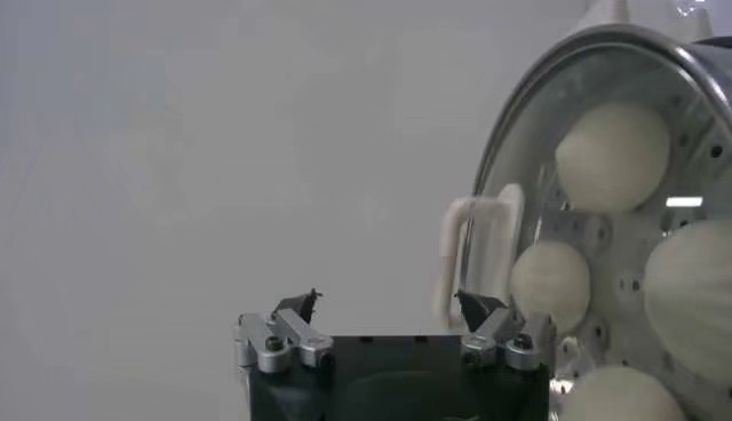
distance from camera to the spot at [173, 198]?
503 mm
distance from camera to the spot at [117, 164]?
500 mm
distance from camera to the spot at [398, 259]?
517 mm
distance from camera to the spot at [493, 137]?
319 mm
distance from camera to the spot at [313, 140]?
518 mm
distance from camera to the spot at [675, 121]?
239 mm
